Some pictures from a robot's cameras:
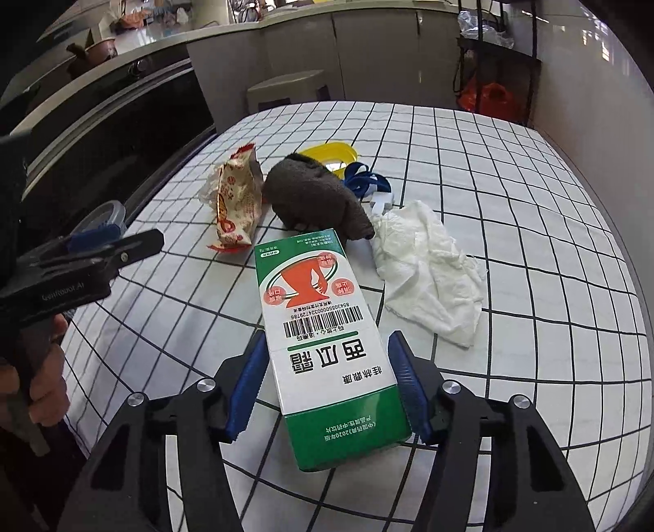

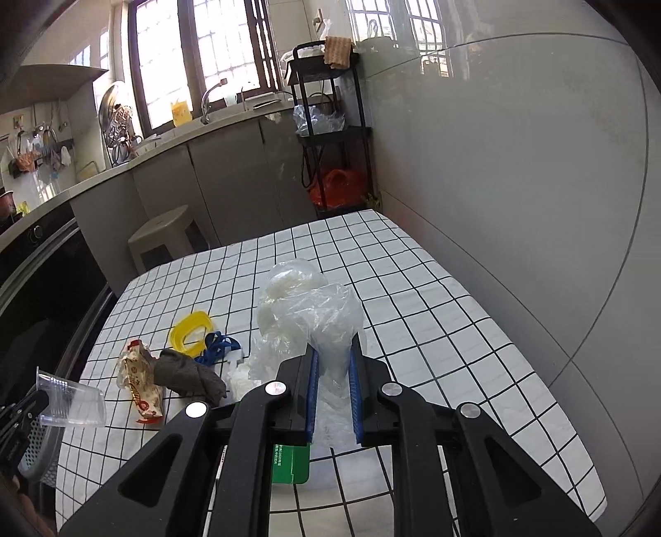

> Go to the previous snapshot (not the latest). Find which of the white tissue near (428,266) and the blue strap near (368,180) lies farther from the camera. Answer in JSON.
{"answer": "blue strap"}
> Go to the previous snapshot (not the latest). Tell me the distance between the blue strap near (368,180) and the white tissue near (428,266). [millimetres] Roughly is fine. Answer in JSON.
{"answer_mm": 112}
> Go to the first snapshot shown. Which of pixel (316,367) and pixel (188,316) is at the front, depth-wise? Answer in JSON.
{"answer": "pixel (316,367)"}
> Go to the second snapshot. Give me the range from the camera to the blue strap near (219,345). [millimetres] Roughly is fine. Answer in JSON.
{"answer_mm": 293}
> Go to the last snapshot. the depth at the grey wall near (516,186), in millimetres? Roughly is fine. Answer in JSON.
{"answer_mm": 275}
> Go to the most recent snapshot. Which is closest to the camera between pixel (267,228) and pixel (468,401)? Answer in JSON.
{"answer": "pixel (468,401)"}
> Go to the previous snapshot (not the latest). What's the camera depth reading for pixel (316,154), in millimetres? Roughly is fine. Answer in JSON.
{"answer_mm": 279}
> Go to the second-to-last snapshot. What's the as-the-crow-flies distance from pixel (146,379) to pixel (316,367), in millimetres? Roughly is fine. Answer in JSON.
{"answer_mm": 155}
